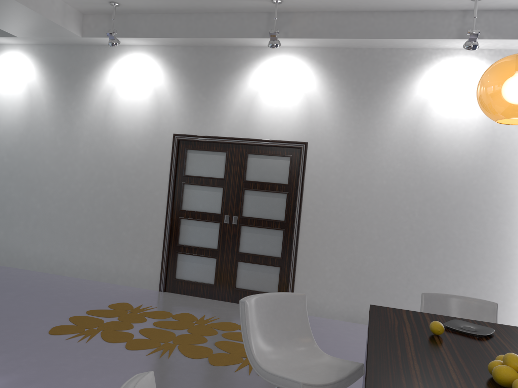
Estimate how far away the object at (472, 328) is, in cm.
243.1
